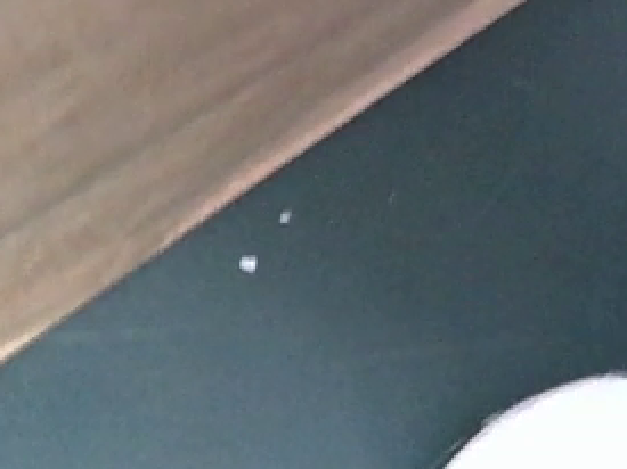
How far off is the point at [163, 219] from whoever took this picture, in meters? 0.254
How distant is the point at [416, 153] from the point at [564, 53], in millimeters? 59
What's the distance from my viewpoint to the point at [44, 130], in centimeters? 16.8
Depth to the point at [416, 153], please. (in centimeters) 27.4
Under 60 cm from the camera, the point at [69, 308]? yep
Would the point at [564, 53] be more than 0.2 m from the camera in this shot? yep
